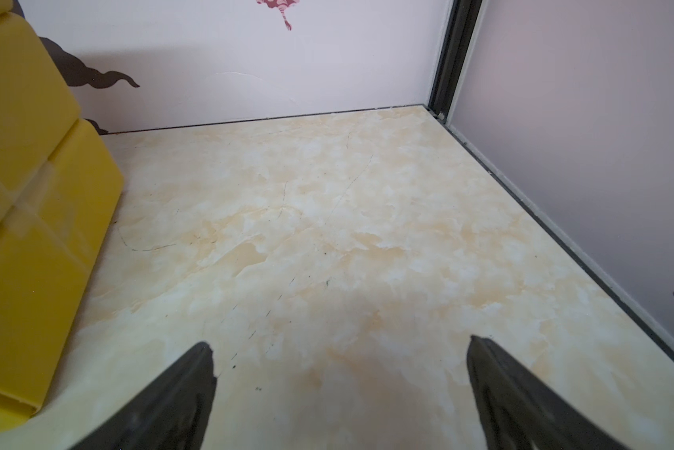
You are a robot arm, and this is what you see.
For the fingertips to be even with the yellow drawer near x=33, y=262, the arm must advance 3 in.
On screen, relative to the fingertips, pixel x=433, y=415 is lower.
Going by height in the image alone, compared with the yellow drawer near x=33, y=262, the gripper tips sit lower.
